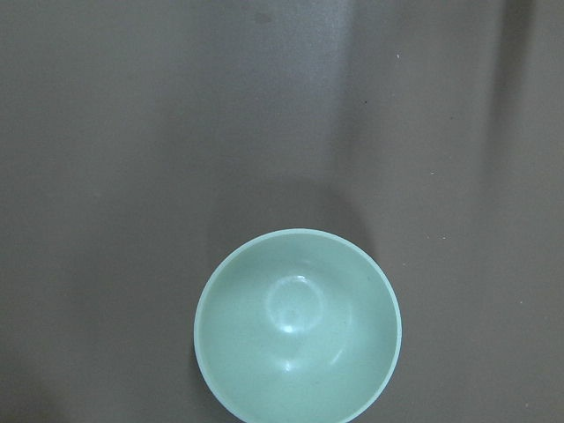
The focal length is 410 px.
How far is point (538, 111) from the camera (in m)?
0.328
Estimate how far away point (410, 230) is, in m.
0.325
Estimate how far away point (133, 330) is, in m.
0.316
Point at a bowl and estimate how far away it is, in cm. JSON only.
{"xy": [298, 322], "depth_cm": 31.5}
